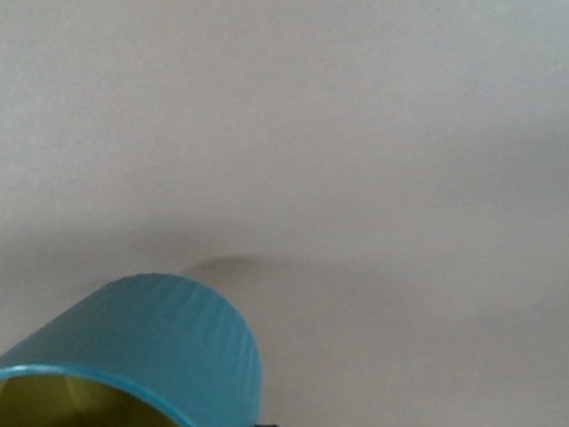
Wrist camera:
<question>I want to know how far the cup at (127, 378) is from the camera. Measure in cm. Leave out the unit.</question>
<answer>12.1</answer>
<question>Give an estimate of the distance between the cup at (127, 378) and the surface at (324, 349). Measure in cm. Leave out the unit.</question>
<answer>14.0</answer>
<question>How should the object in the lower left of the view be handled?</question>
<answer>It should be gripped gently by its wall or rim, so that its hollow body is not crushed or knocked over.</answer>
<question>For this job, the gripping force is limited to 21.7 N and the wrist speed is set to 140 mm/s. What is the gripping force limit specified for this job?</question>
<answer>The gripping force limit is 21.7 N.</answer>
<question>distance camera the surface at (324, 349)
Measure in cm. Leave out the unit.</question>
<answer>24.9</answer>
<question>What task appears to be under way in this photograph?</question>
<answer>The camera may be positioned for handling a blue cup-like object over a plain surface, although the exact task is not clear.</answer>
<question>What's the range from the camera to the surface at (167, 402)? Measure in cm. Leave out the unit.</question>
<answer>12.1</answer>
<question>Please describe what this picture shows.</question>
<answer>The picture shows a blue, ridged, cup-like object with a yellowish interior, partly cut off at the lower left, against a plain greyish surface with soft shadows.</answer>
